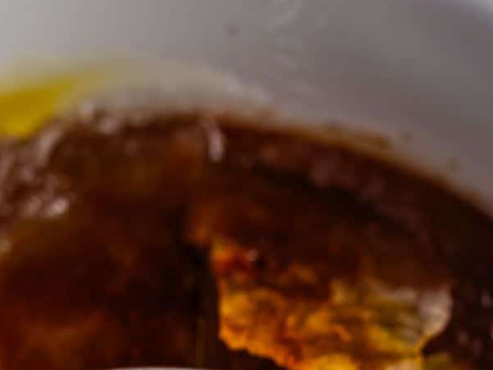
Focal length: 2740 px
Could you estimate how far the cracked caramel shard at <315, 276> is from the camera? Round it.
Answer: 10 in.
